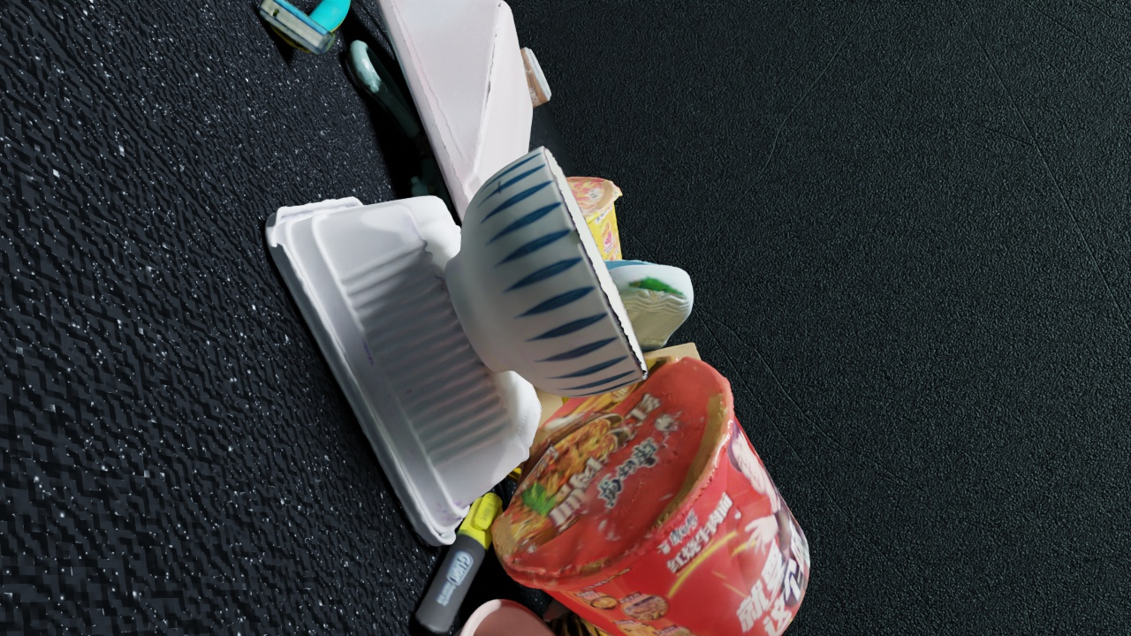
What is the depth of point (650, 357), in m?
0.647
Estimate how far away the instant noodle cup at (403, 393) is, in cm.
41.5
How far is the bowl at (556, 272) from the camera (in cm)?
37.6
